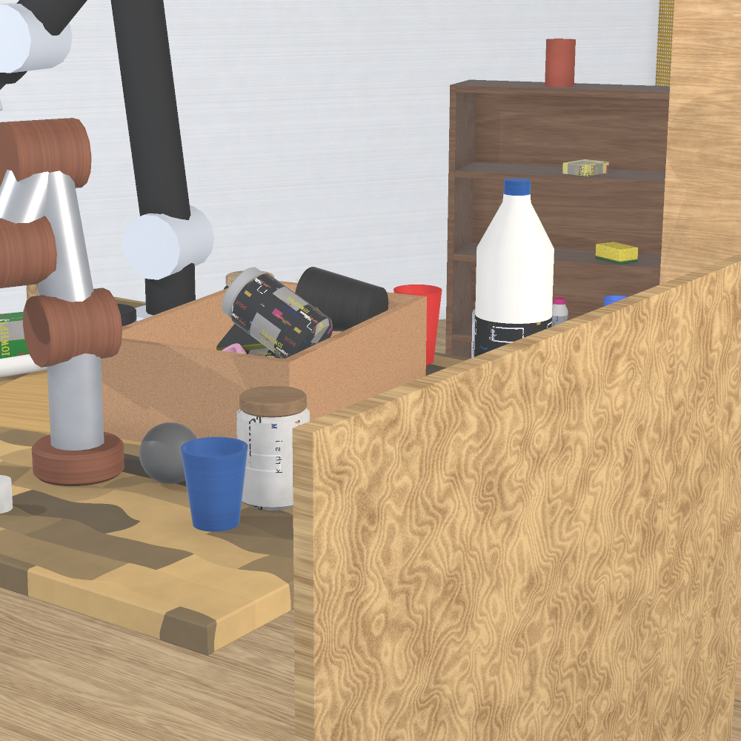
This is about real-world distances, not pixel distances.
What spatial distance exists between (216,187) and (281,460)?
13.315ft

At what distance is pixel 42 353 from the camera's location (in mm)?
1690

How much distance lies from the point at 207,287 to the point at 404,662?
170.75 inches

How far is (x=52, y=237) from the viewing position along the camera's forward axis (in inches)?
66.03

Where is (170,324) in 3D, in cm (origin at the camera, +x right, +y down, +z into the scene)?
(-25.1, -5.8, 198.6)

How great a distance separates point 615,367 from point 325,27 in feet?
13.632

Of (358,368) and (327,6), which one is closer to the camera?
(358,368)

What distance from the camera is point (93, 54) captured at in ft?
17.367

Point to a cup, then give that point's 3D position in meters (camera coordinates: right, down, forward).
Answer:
(341, 297), at (-0.037, -0.094, 2.037)

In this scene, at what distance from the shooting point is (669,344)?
70.11 inches

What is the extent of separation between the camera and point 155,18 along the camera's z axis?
2.257 m

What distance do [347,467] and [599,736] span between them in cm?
66.3

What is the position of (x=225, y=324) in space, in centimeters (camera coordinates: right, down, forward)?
(-19.3, -6.1, 211.1)

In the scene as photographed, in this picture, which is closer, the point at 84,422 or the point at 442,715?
the point at 442,715

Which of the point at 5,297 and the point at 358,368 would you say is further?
the point at 5,297

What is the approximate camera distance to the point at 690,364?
1839mm

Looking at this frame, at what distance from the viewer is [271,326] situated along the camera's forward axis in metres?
1.864

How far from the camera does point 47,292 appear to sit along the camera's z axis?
1694 millimetres
